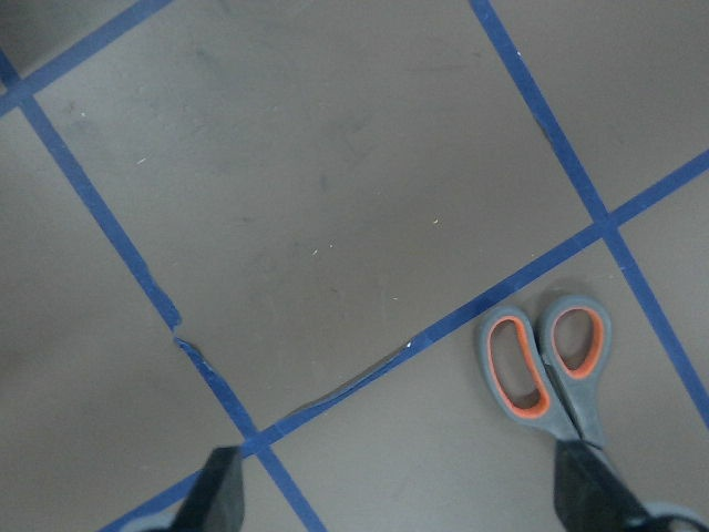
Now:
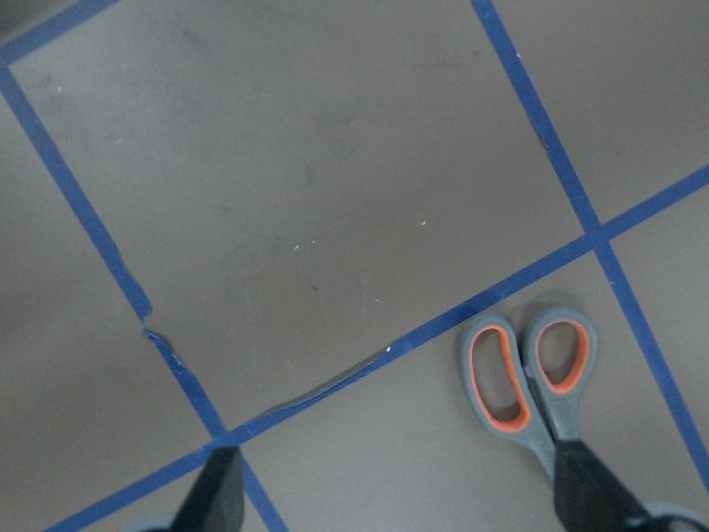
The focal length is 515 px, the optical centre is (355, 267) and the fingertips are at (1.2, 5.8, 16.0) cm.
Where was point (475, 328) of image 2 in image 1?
[492, 320]
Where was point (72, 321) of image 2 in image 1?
[106, 335]
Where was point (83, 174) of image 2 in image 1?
[110, 194]
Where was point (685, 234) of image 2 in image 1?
[691, 218]
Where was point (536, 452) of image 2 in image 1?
[558, 436]
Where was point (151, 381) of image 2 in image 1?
[184, 388]
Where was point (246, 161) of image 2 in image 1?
[263, 172]
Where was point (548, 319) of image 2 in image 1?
[562, 307]
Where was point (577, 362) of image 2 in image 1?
[593, 348]
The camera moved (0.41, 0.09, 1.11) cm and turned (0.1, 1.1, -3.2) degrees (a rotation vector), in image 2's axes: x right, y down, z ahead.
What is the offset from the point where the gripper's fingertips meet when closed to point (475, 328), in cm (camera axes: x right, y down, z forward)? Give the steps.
In image 1: (492, 320)
Lens distortion: small
Without the rotation = (492, 320) rotated by (-0.1, -1.1, 3.2) degrees = (478, 328)
Disparity in x = 478 - 475 = 3 px, too small to triangulate
Depth by eye: about 27.6 cm
Right of the camera = (x - centre x) * depth / focal length = (475 - 355) * 27.6 / 515 = 6.4 cm
Down from the camera = (y - centre y) * depth / focal length = (328 - 267) * 27.6 / 515 = 3.3 cm
Offset = (right, down, depth) - fingertips = (6.4, 3.3, 27.6) - (1.2, 5.8, 16.0) = (5.2, -2.5, 11.6) cm
Between the fingers? no
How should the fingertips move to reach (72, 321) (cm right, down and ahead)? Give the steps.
In image 1: (106, 335)
Lens distortion: small
Without the rotation = (106, 335) rotated by (-0.1, -1.1, 3.2) degrees = (90, 322)
Disparity in x = 90 - 72 = 18 px
Pixels from centre = 90 - 355 = -265 px
Depth = (focal length * move right - pixels from centre * move ahead) / disparity = (515 * 0.41 - (-265) * 1.11) / 18 = (211.15 - (-294.15)) / 18 = 505.3 / 18 = 28.1 cm
Right of the camera = (x - centre x) * depth / focal length = (72 - 355) * 28.1 / 515 = -15.4 cm
Down from the camera = (y - centre y) * depth / focal length = (321 - 267) * 28.1 / 515 = 2.9 cm
Offset = (right, down, depth) - fingertips = (-15.4, 2.9, 28.1) - (1.2, 5.8, 16.0) = (-16.6, -2.9, 12.1) cm
Between the fingers? no
